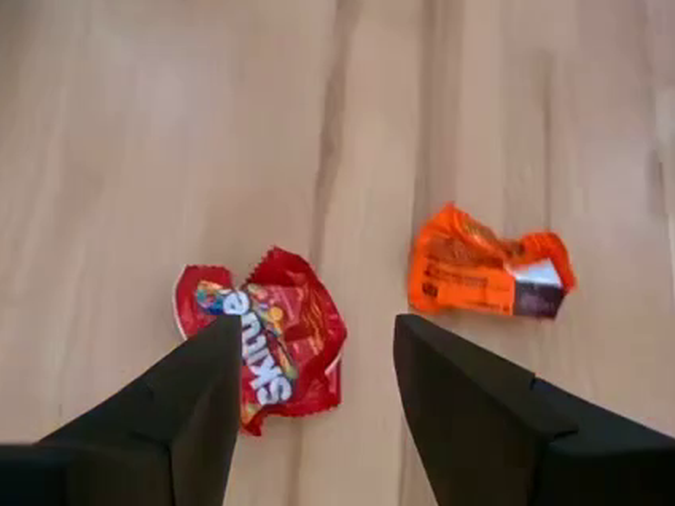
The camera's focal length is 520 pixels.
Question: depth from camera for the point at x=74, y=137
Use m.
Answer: ~0.216 m.

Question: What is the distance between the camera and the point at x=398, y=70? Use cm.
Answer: ~27.0 cm.

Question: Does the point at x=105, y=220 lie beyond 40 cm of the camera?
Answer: No.

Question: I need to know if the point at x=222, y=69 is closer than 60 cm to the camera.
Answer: Yes.

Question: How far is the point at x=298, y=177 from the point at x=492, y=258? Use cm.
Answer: ~9.3 cm.

